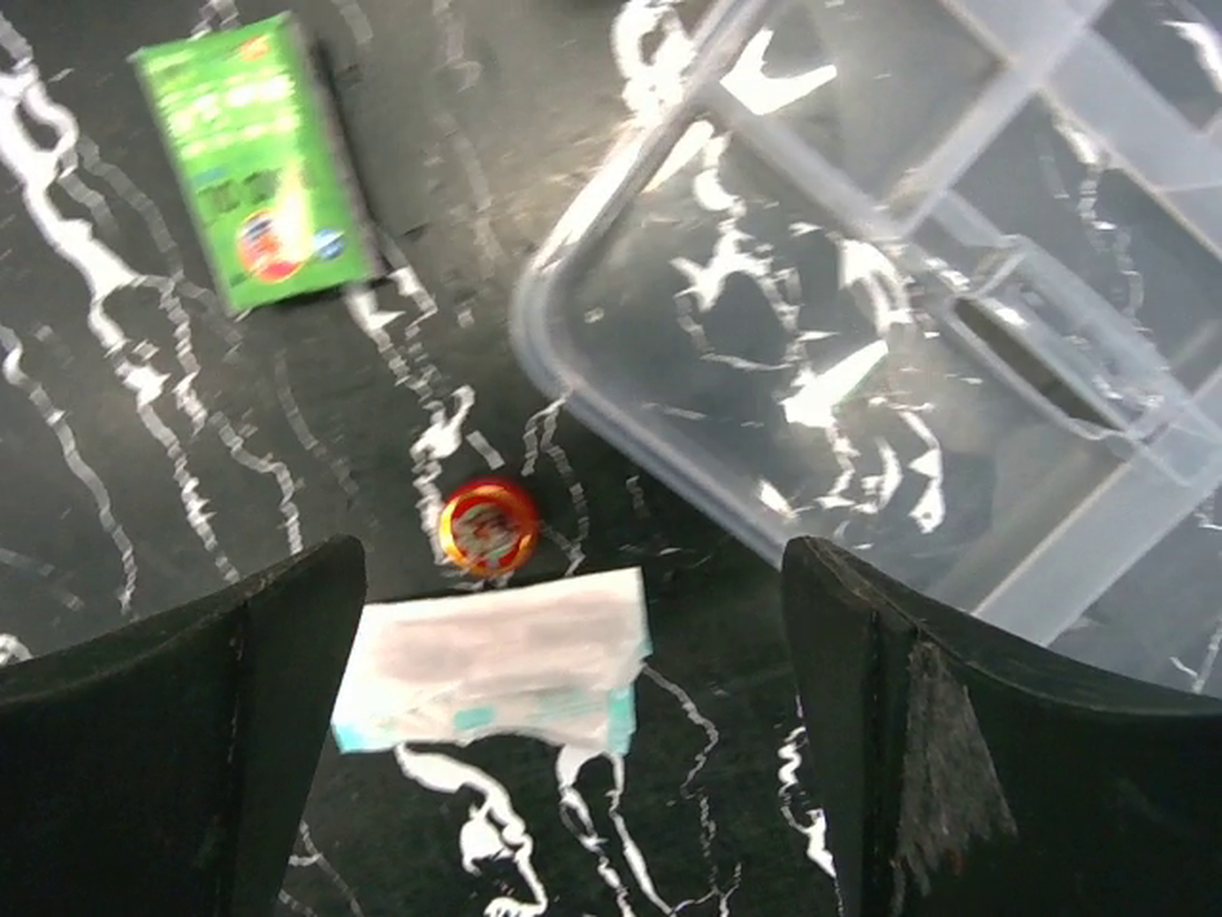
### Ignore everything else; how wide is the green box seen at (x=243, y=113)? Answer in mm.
About 36 mm

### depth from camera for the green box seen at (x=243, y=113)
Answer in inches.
About 6.3 in

